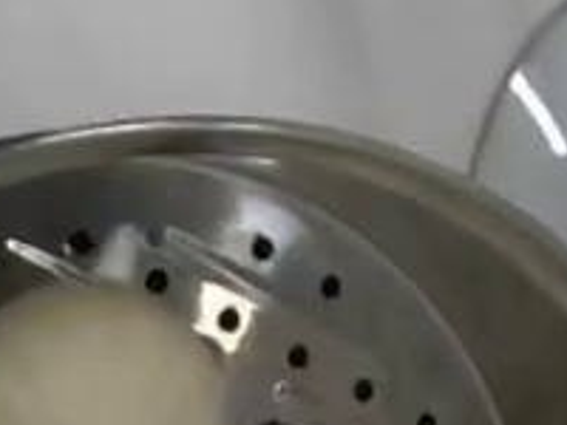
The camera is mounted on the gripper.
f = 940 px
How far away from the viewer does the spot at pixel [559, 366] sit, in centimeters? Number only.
27.6

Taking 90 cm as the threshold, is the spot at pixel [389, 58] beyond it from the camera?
No

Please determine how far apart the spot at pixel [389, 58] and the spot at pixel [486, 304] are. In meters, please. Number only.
0.211

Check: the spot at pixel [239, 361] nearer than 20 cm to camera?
No

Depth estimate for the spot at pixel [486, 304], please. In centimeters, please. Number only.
28.1

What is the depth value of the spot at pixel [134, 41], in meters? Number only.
0.410

